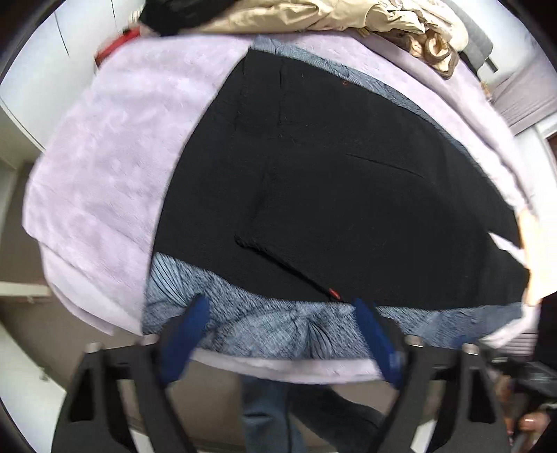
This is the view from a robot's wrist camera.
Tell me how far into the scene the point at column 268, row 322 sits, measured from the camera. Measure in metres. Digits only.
0.142
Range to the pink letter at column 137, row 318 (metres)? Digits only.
no pink letter in this image
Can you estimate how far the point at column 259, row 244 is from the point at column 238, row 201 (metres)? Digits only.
0.036
